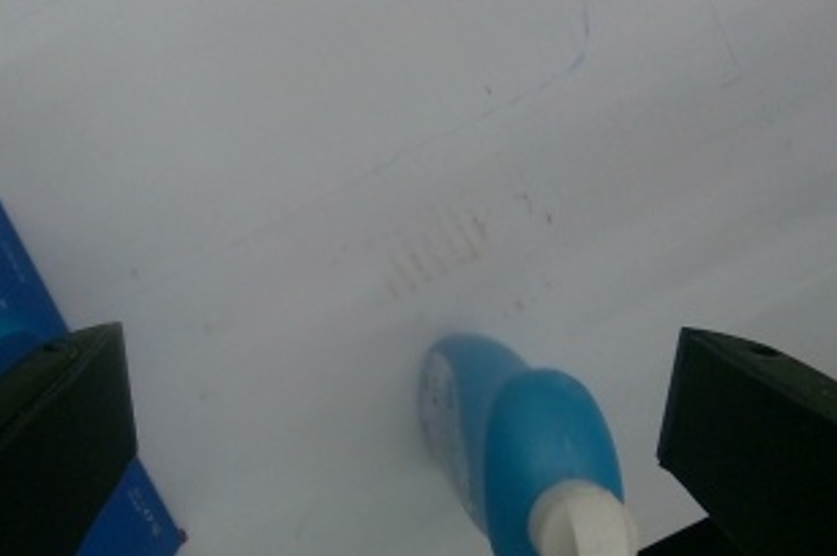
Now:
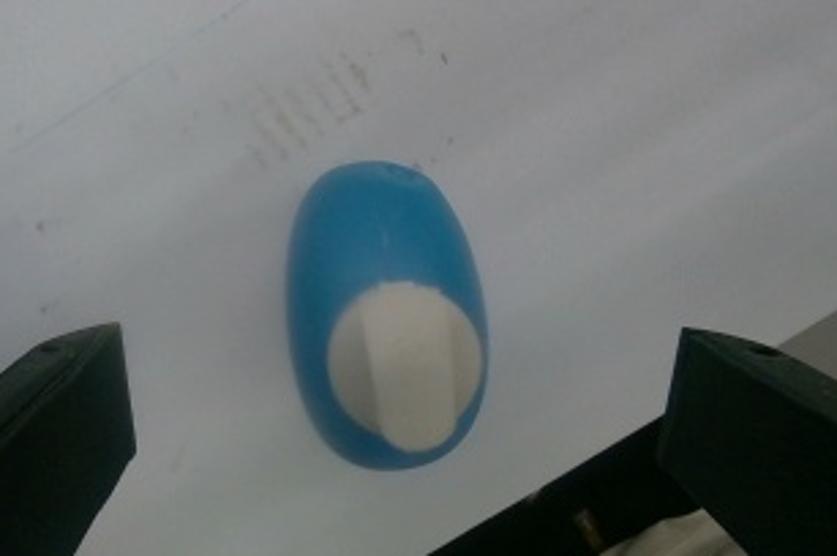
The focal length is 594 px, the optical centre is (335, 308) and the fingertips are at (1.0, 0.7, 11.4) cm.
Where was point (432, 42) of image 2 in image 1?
[540, 205]
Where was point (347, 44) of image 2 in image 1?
[472, 202]
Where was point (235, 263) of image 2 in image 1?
[363, 373]
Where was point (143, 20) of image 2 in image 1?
[307, 169]
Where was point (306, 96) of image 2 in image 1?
[435, 241]
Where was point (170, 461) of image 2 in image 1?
[292, 531]
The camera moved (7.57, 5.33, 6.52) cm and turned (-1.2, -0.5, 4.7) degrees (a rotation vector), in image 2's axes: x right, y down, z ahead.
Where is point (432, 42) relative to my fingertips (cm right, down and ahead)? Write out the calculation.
Same point in image 1: (540, 205)
Lens distortion: small
Corrected for the turn = (540, 205) rotated by (1.2, 0.5, -4.7) degrees = (537, 175)
Shift in y = 175 − 42 = 133 px
Pixels from centre = 175 − 308 = -133 px
Depth = (focal length × move down − pixels from centre × move ahead) / shift = (594 × 5.33 − (-133) × 6.52) / 133 = (3166.02 − (-867.16)) / 133 = 4033.18 / 133 = 30.3 cm
Right of the camera = (x − centre x) × depth / focal length = (432 − 335) × 30.3 / 594 = 4.9 cm
Down from the camera = (y − centre y) × depth / focal length = (42 − 308) × 30.3 / 594 = -13.6 cm
Offset = (right, down, depth) − fingertips = (4.9, -13.6, 30.3) − (1.0, 0.7, 11.4) = (3.9, -14.3, 18.9) cm
Between the fingers? no
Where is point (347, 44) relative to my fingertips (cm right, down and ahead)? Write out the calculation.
Same point in image 1: (472, 202)
Lens distortion: small
Corrected for the turn = (472, 202) rotated by (1.2, 0.5, -4.7) degrees = (468, 178)
Shift in y = 178 − 44 = 134 px
Pixels from centre = 178 − 308 = -130 px
Depth = (focal length × move down − pixels from centre × move ahead) / shift = (594 × 5.33 − (-130) × 6.52) / 134 = (3166.02 − (-847.6)) / 134 = 4013.62 / 134 = 30.0 cm
Right of the camera = (x − centre x) × depth / focal length = (347 − 335) × 30.0 / 594 = 0.6 cm
Down from the camera = (y − centre y) × depth / focal length = (44 − 308) × 30.0 / 594 = -13.3 cm
Offset = (right, down, depth) − fingertips = (0.6, -13.3, 30.0) − (1.0, 0.7, 11.4) = (-0.4, -14.0, 18.6) cm
Between the fingers? no
